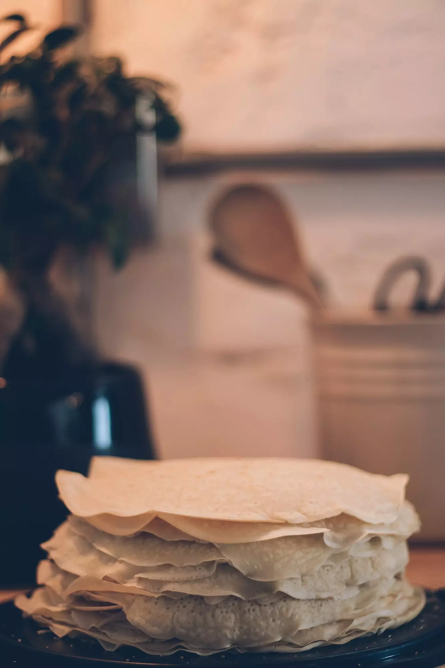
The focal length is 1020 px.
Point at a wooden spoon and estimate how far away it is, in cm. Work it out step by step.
Pixel: (260, 239)
Edge pixels: (222, 197), (318, 306)
Size in pixels = sqrt((318 - 222)^2 + (306 - 197)^2) = 145 px
Real size: about 11.7 cm
Depth = focal length * real size / size in pixels = 1020 * 11.7 / 145 = 82.3 cm
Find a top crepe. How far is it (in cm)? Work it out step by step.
Pixel: (232, 491)
Edge pixels: (59, 489), (403, 494)
Size in pixels = sqrt((403 - 59)^2 + (494 - 489)^2) = 344 px
Real size: about 18.8 cm
Depth = focal length * real size / size in pixels = 1020 * 18.8 / 344 = 55.7 cm
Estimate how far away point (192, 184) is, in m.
0.929
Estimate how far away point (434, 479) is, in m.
0.746
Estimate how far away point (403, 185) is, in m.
0.909
